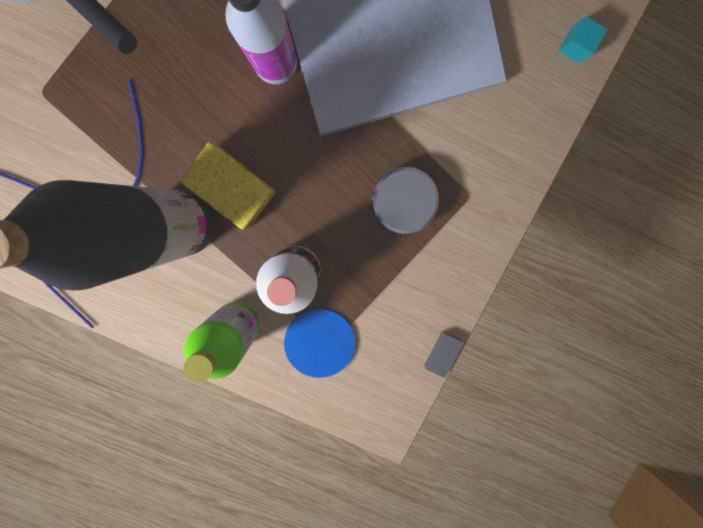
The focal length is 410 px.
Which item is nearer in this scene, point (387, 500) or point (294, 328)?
point (294, 328)

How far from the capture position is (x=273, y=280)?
42.2cm

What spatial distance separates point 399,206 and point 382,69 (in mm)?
172

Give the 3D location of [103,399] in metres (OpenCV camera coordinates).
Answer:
(-0.943, 0.513, 1.542)

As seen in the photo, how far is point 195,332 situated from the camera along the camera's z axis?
0.460 meters

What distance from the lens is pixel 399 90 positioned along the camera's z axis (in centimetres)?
51.5

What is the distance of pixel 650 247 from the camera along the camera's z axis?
151.2 centimetres

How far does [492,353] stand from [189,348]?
4.405ft

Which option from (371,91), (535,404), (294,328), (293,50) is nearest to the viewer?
(293,50)

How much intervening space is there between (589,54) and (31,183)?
29.27 inches

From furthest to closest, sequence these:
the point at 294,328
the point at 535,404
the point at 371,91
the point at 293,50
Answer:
the point at 535,404 > the point at 294,328 > the point at 371,91 > the point at 293,50

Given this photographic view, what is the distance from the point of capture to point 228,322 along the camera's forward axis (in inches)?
19.06

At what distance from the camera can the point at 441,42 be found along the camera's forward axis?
508 mm

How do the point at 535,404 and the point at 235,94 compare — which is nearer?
the point at 235,94

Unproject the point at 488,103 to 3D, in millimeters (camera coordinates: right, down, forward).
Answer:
(183, -214, 542)

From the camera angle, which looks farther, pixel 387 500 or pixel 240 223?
pixel 387 500

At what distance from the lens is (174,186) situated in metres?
0.545

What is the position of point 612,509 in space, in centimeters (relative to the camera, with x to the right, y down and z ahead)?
(106.5, 99.7, 165.3)

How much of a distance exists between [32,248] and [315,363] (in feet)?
1.265

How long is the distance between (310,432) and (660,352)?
4.567ft

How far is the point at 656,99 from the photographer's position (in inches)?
56.53

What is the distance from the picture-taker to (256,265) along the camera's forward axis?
563mm

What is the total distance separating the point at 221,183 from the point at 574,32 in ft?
1.582
